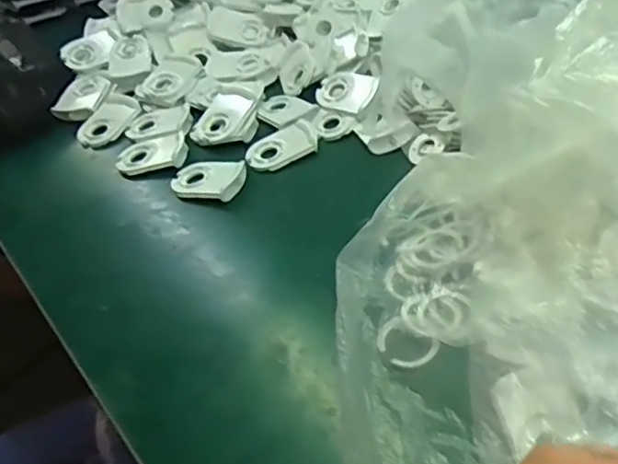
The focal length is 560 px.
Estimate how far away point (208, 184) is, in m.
0.616
